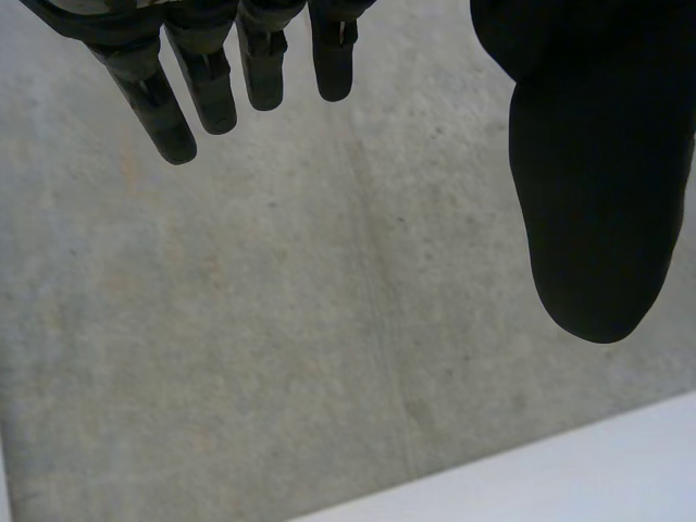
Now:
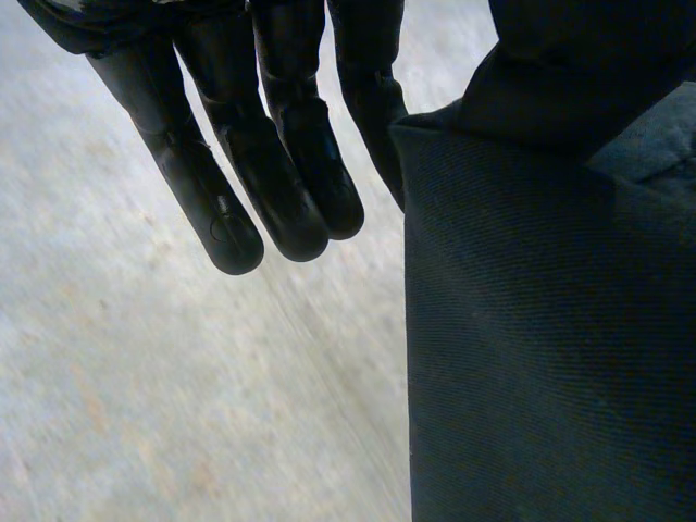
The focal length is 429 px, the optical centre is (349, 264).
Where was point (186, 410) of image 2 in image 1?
[211, 200]
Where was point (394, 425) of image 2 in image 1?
[406, 290]
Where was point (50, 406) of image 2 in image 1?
[88, 149]
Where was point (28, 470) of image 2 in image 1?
[56, 198]
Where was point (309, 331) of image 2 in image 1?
[353, 170]
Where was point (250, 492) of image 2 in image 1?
[248, 295]
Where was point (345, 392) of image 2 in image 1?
[369, 240]
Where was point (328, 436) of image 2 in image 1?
[339, 275]
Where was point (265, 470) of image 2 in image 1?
[269, 282]
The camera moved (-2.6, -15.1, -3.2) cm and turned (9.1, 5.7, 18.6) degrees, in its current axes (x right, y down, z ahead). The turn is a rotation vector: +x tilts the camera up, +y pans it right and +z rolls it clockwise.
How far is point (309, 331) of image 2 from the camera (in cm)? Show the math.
Match in image 1: (353, 170)
Lens distortion: small
Corrected for the turn = (353, 170) rotated by (-9.1, -5.7, -18.6) degrees = (292, 248)
Shift in y = 248 - 331 = -83 px
Pixels from centre = 248 - 264 = -16 px
Depth = (focal length × move down - pixels from centre × move ahead) / shift = (429 × (-15.1) - (-16) × (-3.2)) / (-83) = (-6477.9 - 51.2) / (-83) = -6529.1 / (-83) = 78.7 cm
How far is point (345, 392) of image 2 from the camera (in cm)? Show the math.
Match in image 1: (369, 240)
Lens distortion: small
Corrected for the turn = (369, 240) rotated by (-9.1, -5.7, -18.6) degrees = (329, 309)
Shift in y = 309 - 392 = -83 px
Pixels from centre = 309 - 264 = 45 px
Depth = (focal length × move down - pixels from centre × move ahead) / shift = (429 × (-15.1) - 45 × (-3.2)) / (-83) = (-6477.9 - (-144)) / (-83) = -6333.9 / (-83) = 76.3 cm
